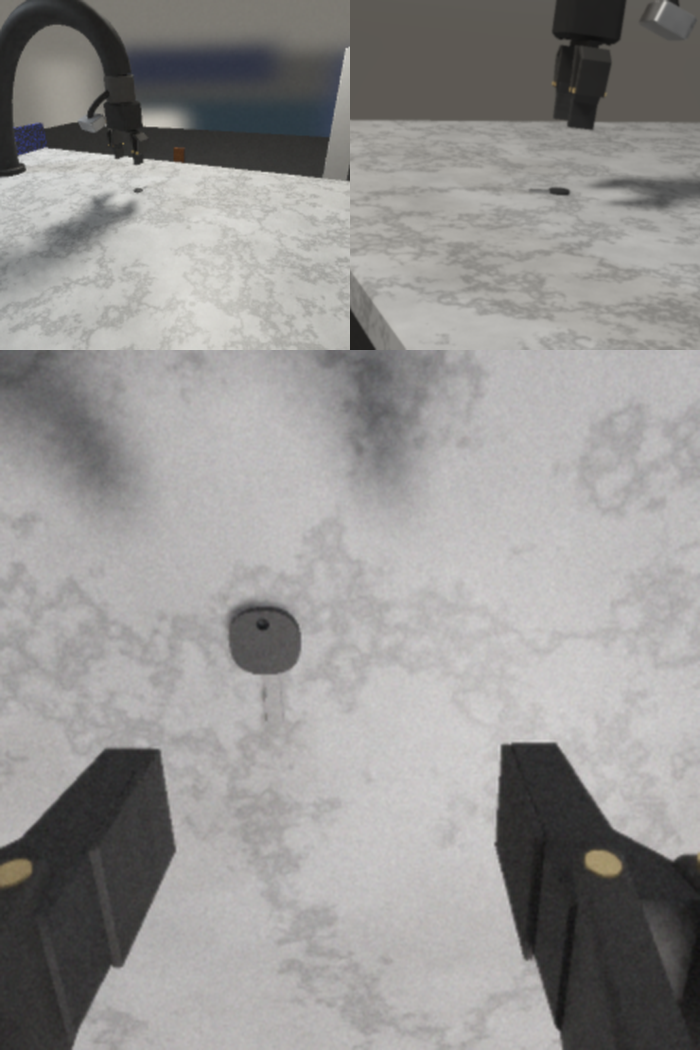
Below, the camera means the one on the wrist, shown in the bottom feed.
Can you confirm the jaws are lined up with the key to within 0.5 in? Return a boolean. false
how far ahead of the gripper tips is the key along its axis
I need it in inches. 2.9 in or so.
